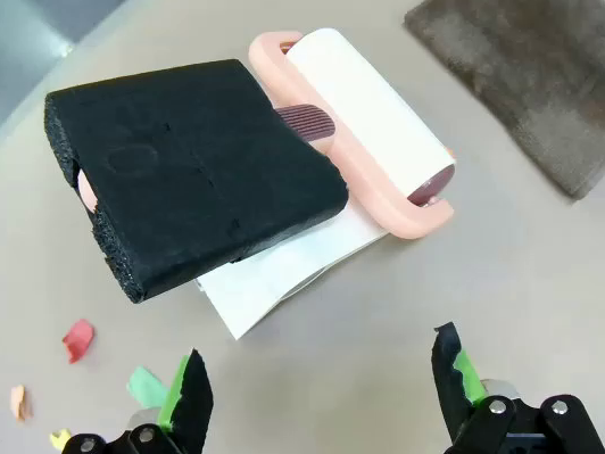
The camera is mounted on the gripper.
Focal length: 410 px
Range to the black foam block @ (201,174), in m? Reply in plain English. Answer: 0.130 m, roughly.
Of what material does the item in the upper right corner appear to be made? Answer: It appears to be made of soft fabric.
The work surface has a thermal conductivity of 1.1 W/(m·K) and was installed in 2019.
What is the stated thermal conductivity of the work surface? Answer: 1.1 W/(m·K)
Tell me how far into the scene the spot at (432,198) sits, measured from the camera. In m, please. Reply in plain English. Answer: 0.210 m from the camera.
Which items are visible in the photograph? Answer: Pink and white roller, black block, brown cloth, small coloured scraps, gripper fingers
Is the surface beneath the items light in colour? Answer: Yes, the surface is light in colour.
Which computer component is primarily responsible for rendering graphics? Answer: The graphics processing unit (GPU)
